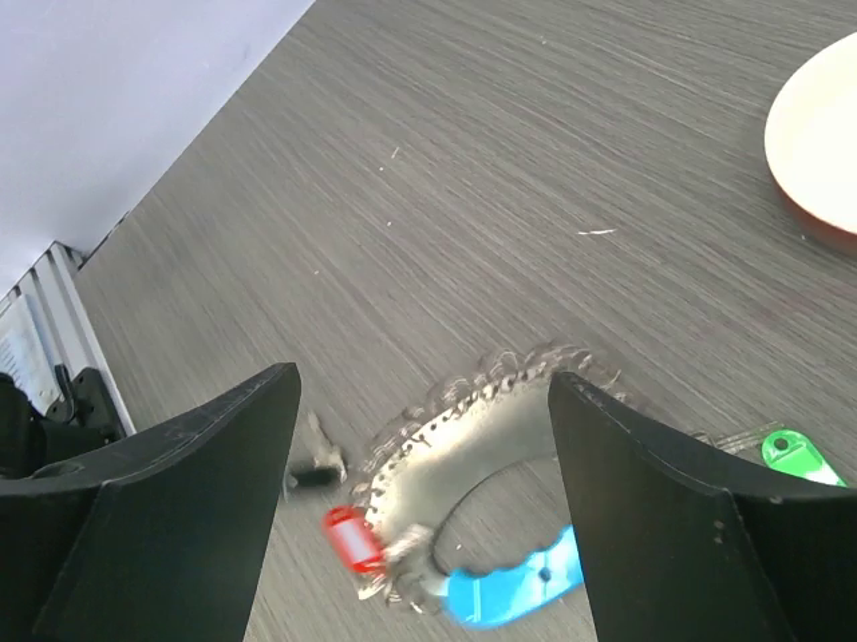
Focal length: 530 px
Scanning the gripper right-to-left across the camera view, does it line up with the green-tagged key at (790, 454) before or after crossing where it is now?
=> Before.
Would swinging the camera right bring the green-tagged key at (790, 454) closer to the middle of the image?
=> Yes.
